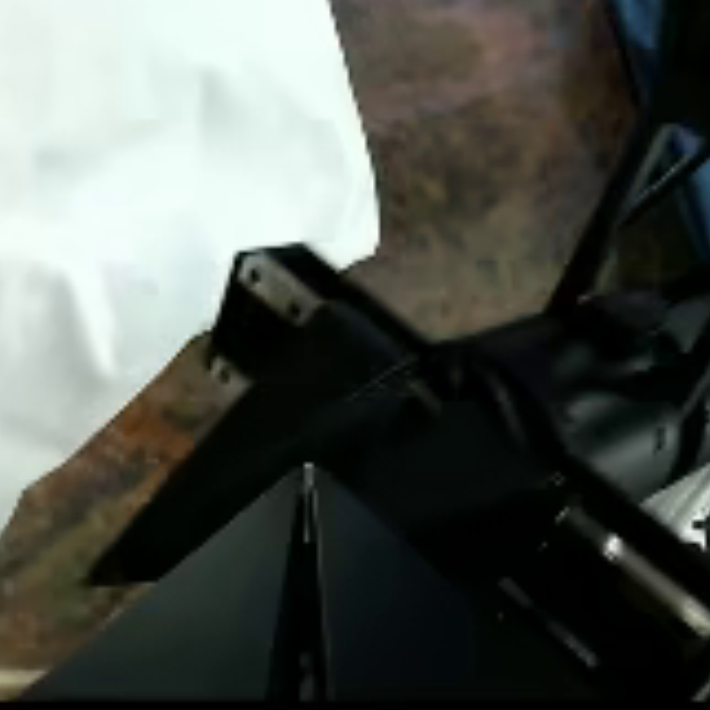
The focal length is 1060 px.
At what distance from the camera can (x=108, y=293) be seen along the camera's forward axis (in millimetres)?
427

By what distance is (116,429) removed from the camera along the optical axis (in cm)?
43.7

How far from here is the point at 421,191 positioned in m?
0.604

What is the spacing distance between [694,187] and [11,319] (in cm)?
57.3

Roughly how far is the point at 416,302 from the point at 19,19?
28.2cm

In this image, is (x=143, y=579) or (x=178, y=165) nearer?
(x=143, y=579)

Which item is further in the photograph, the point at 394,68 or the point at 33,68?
the point at 394,68

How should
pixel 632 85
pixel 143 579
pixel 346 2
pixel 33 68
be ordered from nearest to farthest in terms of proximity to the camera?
pixel 143 579 < pixel 33 68 < pixel 346 2 < pixel 632 85

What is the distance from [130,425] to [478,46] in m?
0.340

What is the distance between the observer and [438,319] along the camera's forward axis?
0.624 meters

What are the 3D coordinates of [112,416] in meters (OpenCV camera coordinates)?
(-0.100, 0.025, 0.432)

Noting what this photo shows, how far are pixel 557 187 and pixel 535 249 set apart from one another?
5.0 centimetres

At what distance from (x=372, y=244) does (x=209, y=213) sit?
0.380 feet

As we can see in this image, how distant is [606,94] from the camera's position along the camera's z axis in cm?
76.7

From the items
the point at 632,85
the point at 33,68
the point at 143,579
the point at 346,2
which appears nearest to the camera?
the point at 143,579

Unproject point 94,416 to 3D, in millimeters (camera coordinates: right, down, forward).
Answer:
(-105, 25, 425)

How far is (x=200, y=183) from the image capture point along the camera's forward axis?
464 millimetres

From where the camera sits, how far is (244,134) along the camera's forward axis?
483 mm

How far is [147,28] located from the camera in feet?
1.443

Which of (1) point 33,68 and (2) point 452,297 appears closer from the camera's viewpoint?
(1) point 33,68

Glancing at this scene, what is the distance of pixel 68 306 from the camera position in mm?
413

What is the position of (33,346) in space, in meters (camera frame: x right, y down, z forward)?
(-0.123, -0.003, 0.401)

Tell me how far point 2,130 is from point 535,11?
1.360 feet
